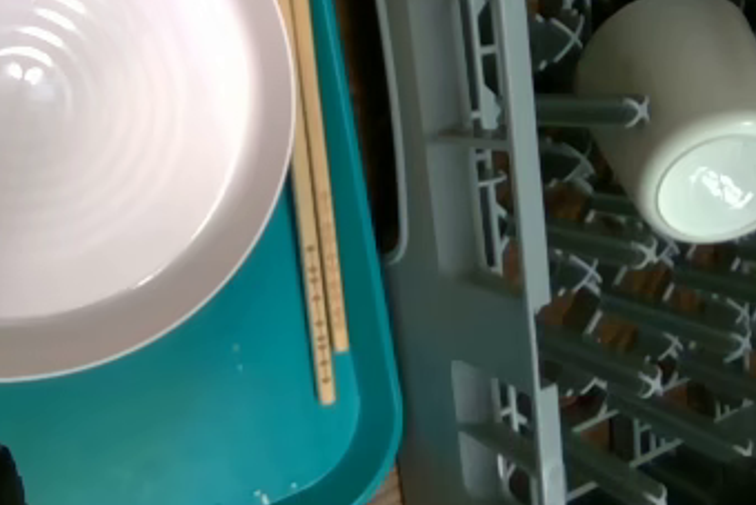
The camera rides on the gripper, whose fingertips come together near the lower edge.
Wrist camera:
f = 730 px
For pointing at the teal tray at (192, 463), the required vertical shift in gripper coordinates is down.
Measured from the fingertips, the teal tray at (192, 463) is 22.1 centimetres away.
